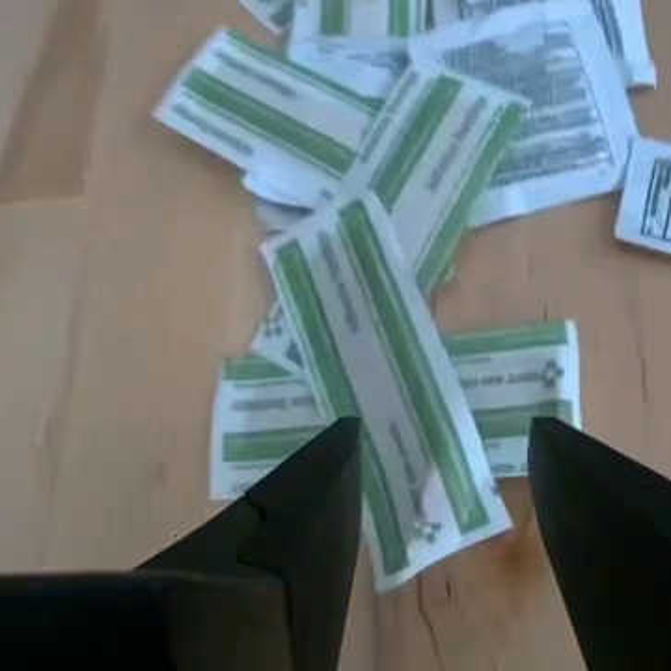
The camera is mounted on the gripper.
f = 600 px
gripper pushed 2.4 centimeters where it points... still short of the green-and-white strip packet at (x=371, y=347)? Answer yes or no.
yes
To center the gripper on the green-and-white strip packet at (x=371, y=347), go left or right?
left
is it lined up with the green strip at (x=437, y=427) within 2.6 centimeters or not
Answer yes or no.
yes
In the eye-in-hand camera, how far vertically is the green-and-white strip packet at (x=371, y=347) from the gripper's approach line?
up by 0.2 centimeters
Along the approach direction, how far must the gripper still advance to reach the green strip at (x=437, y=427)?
~2.7 centimeters
